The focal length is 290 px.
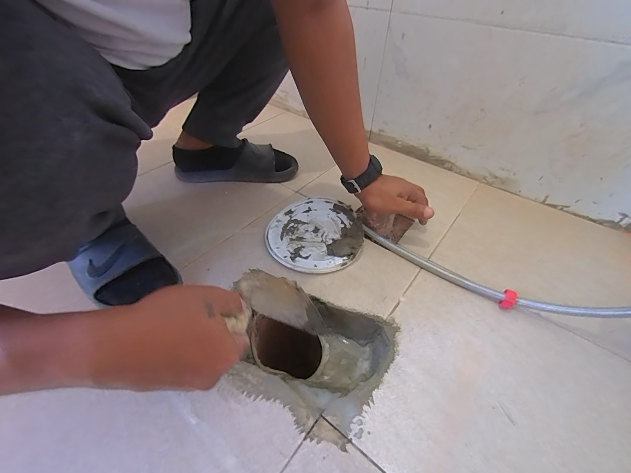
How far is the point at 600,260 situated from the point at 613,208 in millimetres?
116

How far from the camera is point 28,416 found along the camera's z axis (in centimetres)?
30.5

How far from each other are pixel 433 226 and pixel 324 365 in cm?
32.9

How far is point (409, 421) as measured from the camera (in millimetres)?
310

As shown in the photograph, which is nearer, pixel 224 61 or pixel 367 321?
pixel 367 321

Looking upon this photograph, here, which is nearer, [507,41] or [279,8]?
[279,8]

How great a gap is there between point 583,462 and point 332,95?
49.9cm

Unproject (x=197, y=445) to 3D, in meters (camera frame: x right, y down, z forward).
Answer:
(-0.121, 0.215, 0.293)

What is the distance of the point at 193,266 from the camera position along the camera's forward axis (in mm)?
466

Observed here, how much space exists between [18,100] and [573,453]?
50.7 centimetres

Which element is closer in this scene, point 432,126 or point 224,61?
point 224,61

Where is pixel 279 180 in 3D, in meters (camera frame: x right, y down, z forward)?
(-0.083, -0.128, 0.655)

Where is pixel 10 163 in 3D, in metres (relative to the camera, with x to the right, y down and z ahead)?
(-0.124, -0.030, 0.116)

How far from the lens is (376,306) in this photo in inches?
16.51

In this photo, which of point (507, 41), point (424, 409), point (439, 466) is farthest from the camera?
point (507, 41)

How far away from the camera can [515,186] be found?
24.63 inches

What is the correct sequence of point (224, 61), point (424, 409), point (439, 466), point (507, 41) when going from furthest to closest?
point (507, 41) → point (224, 61) → point (424, 409) → point (439, 466)

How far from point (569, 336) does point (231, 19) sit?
25.54 inches

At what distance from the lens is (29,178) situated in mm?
124

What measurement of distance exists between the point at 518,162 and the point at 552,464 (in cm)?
52.7

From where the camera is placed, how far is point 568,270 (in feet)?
1.588

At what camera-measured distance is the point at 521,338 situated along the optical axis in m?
0.384

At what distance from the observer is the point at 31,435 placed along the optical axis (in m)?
0.296
